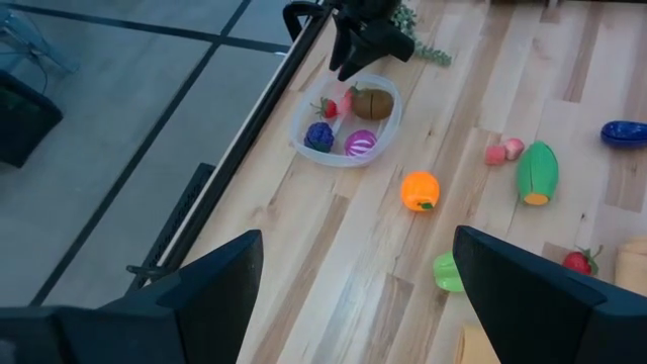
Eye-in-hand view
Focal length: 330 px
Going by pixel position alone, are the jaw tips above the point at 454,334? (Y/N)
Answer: Y.
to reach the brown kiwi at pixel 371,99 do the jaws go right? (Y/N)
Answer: Y
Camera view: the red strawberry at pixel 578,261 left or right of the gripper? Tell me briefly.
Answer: I'd say right.
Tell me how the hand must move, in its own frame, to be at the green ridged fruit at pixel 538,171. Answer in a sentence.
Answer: The gripper should go 0.260 m right, 0.069 m down and 0.302 m forward.
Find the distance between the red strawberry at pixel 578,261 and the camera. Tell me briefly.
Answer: About 0.375 m.
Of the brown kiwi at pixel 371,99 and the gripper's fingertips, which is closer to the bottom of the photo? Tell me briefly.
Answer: The gripper's fingertips are closer to the bottom edge than the brown kiwi at pixel 371,99.
